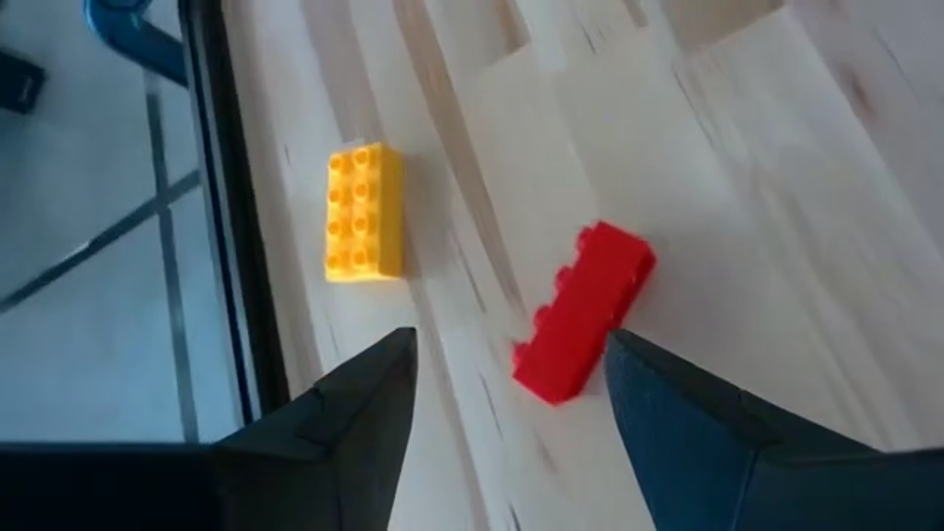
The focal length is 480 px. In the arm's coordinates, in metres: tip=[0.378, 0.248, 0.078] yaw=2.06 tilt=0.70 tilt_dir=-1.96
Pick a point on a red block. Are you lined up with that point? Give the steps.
Red block: at (584, 309)
Going straight down, the gripper lands at: (586, 353)
Gap right in the image: about 0.000 m
Gap up in the image: about 0.015 m
Image right, in the arm's axes = (cos(yaw), sin(yaw)) = (cos(2.06), sin(2.06)) = (-0.470, 0.883)
Image up, in the arm's axes = (-sin(yaw), cos(yaw)) = (-0.883, -0.470)
Move = gap right * image right + gap up * image up = 0.000 * (-0.470, 0.883) + 0.015 * (-0.883, -0.470) = (-0.013, -0.007) m
Target = tip + move = (0.378, 0.248) + (-0.013, -0.007) = (0.365, 0.241) m
Length of the move = sqrt((-0.013)^2 + (-0.007)^2) = 0.015 m
Lined up (within 0.02 m)? 0.015 < 0.02, so yes
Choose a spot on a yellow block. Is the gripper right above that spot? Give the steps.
Yellow block: at (363, 211)
Going straight down, the gripper lands at: (586, 353)
Gap right in the image: about -0.105 m
Gap up in the image: about 0.065 m
Image right, in the arm's axes = (cos(yaw), sin(yaw)) = (cos(2.06), sin(2.06)) = (-0.470, 0.883)
Image up, in the arm's axes = (-sin(yaw), cos(yaw)) = (-0.883, -0.470)
Move = gap right * image right + gap up * image up = -0.105 * (-0.470, 0.883) + 0.065 * (-0.883, -0.470) = (-0.008, -0.123) m
Target = tip + move = (0.378, 0.248) + (-0.008, -0.123) = (0.370, 0.125) m
Length of the move = sqrt((-0.008)^2 + (-0.123)^2) = 0.123 m
Lined up (within 0.02 m)? 0.123 >= 0.02, so no
